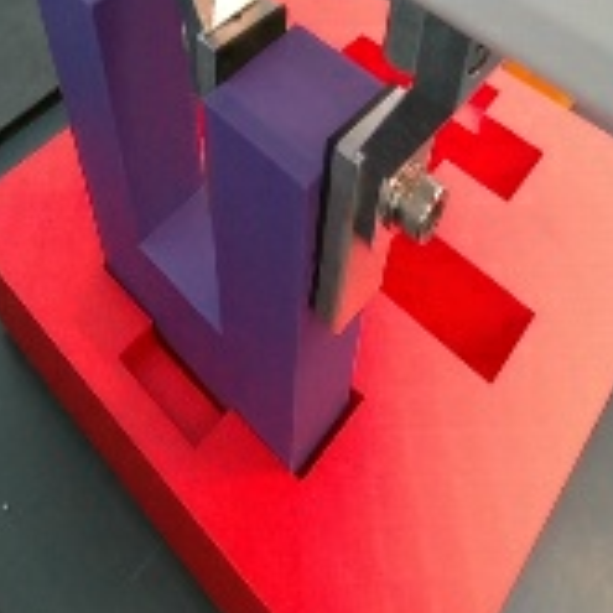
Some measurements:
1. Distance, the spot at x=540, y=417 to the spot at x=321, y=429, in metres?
Looks like 0.076 m.
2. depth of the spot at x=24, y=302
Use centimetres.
Around 21.2 cm.
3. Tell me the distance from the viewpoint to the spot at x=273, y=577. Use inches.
About 6.7 in from the camera.
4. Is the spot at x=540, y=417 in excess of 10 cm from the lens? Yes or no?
yes
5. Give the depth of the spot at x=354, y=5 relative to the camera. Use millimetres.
Somewhere near 326 mm.
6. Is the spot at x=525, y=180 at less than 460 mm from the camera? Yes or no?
yes
